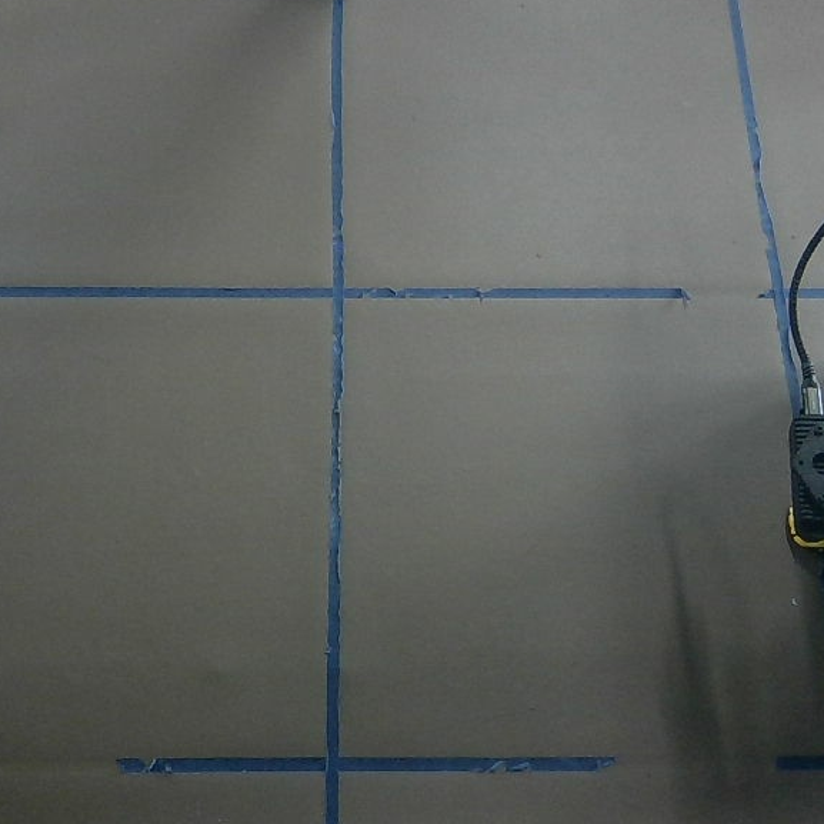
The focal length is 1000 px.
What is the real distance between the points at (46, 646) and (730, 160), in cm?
75.2
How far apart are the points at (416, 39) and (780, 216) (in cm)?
39.1
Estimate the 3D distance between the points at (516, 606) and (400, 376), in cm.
21.8
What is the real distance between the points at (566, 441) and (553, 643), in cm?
17.1
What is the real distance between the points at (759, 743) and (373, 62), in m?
0.702
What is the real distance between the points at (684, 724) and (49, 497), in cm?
53.8
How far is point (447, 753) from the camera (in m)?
0.760
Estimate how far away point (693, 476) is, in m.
0.842
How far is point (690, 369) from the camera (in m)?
0.875
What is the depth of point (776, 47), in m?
0.992
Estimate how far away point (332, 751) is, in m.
0.761
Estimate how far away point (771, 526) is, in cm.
82.4
